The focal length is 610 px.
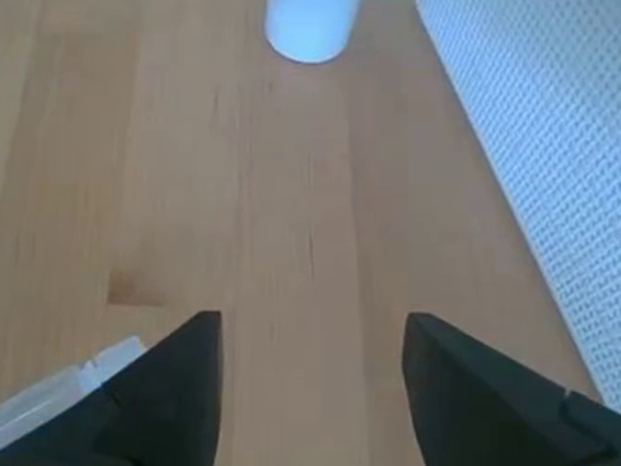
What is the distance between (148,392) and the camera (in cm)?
7.4

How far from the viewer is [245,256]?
231 millimetres

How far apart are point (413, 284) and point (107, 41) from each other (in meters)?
0.17

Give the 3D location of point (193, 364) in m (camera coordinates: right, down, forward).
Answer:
(-0.016, 0.018, 0.083)

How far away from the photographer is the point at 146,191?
0.24 meters

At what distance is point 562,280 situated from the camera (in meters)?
0.24

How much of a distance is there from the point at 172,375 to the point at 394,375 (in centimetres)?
15.2

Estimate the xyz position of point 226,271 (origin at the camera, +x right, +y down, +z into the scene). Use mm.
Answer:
(-32, 14, 227)

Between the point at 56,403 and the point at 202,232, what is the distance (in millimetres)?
84

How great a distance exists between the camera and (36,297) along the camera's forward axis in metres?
0.21

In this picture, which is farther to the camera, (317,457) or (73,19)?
(73,19)

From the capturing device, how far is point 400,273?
0.24 meters

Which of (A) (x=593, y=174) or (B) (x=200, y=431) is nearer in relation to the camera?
(B) (x=200, y=431)

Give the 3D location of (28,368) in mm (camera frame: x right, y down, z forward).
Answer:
(-96, 46, 198)

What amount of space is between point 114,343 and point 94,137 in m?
0.09

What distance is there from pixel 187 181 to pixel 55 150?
0.06 m

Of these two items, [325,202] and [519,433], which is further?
[325,202]

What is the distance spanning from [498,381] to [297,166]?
18.2 centimetres

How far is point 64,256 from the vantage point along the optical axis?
219 mm

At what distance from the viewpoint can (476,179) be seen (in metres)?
0.26

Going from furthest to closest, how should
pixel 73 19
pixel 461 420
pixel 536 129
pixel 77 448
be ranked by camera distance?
pixel 73 19, pixel 536 129, pixel 461 420, pixel 77 448

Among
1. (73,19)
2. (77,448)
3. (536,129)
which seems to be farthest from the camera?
(73,19)

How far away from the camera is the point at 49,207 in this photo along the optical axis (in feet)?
0.74
